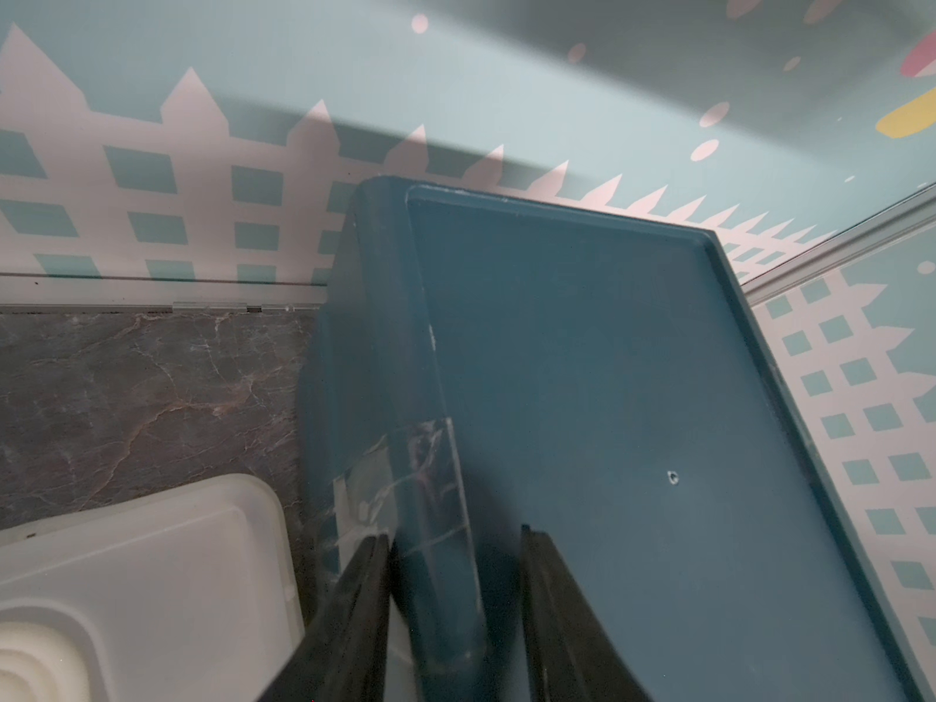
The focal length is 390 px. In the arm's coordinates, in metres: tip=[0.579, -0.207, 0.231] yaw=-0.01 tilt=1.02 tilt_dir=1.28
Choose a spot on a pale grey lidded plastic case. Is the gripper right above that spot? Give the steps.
Pale grey lidded plastic case: at (95, 595)
Going straight down, the gripper lands at: (450, 562)
Offset right in the image ≈ -0.089 m
Offset up in the image ≈ -0.009 m
Image right, in the arm's axes = (cos(yaw), sin(yaw)) = (cos(-0.01), sin(-0.01)) = (1.000, -0.010)
Image up, in the arm's axes = (-sin(yaw), cos(yaw)) = (0.010, 1.000)
Move = offset right × image right + offset up × image up = -0.089 × (1.000, -0.010) + (-0.009) × (0.010, 1.000) = (-0.089, -0.008) m
Target = tip + move = (0.579, -0.207) + (-0.089, -0.008) = (0.490, -0.215) m
Distance to move = √((-0.089)² + (-0.008)²) = 0.089 m
Lined up (within 0.02 m)? 0.089 ≥ 0.02, so no
